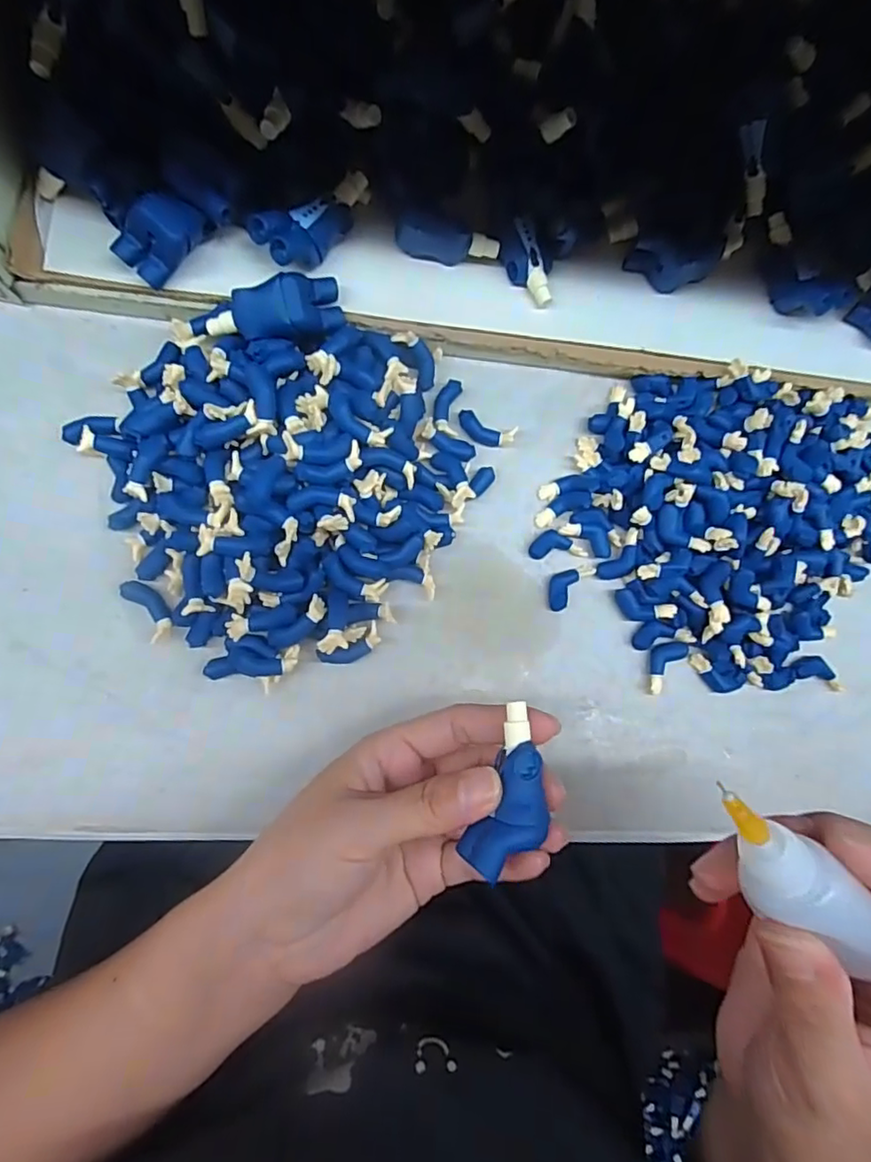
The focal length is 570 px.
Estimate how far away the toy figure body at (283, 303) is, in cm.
24.3
